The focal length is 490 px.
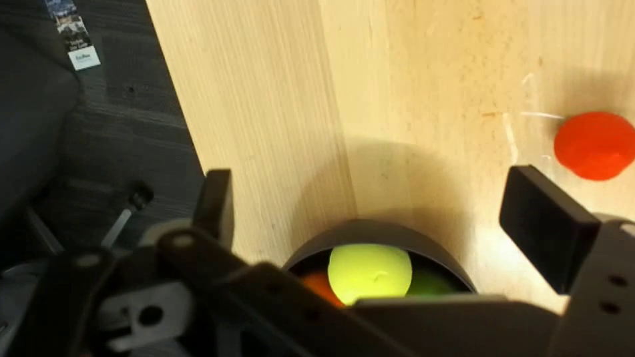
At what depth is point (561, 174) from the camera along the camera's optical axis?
0.36m

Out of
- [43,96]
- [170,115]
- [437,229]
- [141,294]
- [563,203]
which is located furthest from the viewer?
[170,115]

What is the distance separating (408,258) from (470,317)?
10.60 inches

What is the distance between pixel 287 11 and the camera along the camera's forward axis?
33.7 centimetres

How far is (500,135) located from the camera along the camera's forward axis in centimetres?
35.3

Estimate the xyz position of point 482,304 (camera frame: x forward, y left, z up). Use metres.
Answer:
(0.095, -0.031, -0.024)

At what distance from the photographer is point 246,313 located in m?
0.08

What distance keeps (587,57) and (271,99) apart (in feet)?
0.70

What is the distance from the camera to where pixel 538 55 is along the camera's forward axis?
32.4cm

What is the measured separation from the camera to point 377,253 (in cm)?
34.5

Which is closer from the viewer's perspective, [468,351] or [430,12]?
[468,351]

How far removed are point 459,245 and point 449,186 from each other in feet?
0.18

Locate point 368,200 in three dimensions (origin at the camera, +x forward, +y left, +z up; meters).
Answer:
(0.395, -0.041, -0.018)

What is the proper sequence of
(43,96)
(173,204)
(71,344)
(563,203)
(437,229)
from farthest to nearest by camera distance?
(173,204), (43,96), (437,229), (563,203), (71,344)

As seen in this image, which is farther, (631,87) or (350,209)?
(350,209)

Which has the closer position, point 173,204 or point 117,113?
point 117,113

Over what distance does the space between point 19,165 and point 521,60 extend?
4.053 feet

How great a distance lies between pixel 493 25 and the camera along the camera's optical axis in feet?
1.05

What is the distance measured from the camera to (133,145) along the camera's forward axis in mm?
1438

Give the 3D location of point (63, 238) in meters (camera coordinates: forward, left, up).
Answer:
(1.654, 0.875, -0.207)

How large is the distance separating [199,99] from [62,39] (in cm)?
117.2

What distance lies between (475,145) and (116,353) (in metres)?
0.31

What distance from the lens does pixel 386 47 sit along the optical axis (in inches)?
13.29
